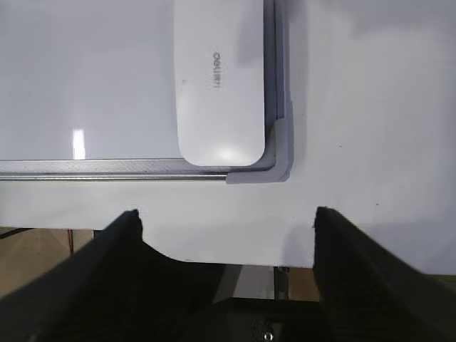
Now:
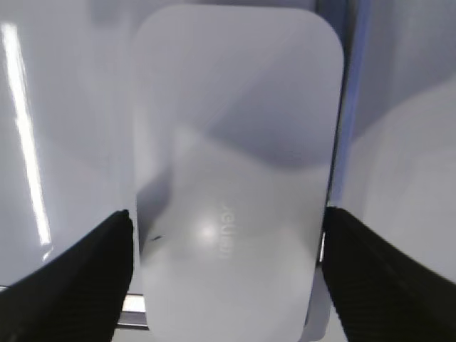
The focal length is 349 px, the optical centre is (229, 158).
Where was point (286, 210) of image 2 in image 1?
[245, 61]
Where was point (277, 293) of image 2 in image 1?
[246, 115]
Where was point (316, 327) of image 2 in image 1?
[282, 173]
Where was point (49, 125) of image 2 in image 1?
[131, 62]
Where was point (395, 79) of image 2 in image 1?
[310, 20]
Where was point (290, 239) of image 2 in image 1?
[249, 78]
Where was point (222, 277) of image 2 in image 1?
[216, 106]
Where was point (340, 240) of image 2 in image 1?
on the gripper
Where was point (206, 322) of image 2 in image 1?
[208, 139]
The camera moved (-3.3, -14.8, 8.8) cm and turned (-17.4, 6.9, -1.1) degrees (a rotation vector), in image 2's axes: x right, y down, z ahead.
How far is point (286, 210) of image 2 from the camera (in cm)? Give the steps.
Same point in image 1: (245, 61)
Lens distortion: small
With the camera's turn undone = (245, 61) rotated by (17.4, -6.9, 1.1) degrees = (205, -68)
Shift in y = -68 - 210 = -278 px
Pixels from centre = -68 - 158 = -226 px
Depth = (focal length · move down - pixels from centre · move ahead) / shift = (349 · (-14.8) - (-226) · 8.8) / (-278) = (-5165.2 - (-1988.8)) / (-278) = -3176.4 / (-278) = 11.4 cm
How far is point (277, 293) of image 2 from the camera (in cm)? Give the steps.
Same point in image 1: (246, 115)
Lens distortion: small
With the camera's turn undone = (246, 115) rotated by (17.4, -6.9, 1.1) degrees = (205, -1)
Shift in y = -1 - 293 = -294 px
Pixels from centre = -1 - 158 = -159 px
Depth = (focal length · move down - pixels from centre · move ahead) / shift = (349 · (-14.8) - (-159) · 8.8) / (-294) = (-5165.2 - (-1399.2)) / (-294) = -3766 / (-294) = 12.8 cm
